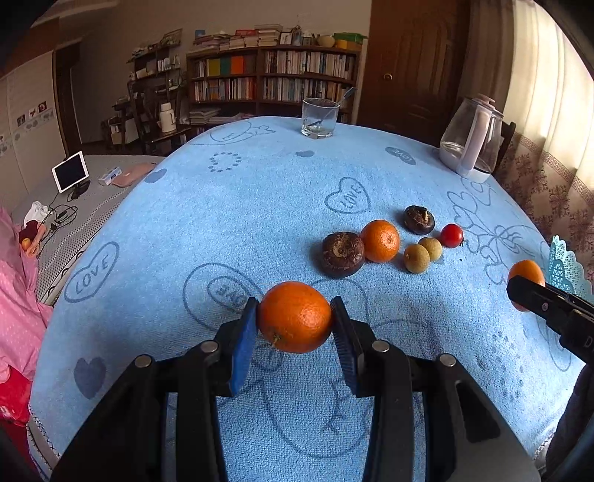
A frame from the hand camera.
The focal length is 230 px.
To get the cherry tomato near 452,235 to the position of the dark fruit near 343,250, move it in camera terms 14.4 cm left, 1.5 cm down and 3.3 cm back.
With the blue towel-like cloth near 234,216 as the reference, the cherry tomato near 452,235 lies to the right in the picture.
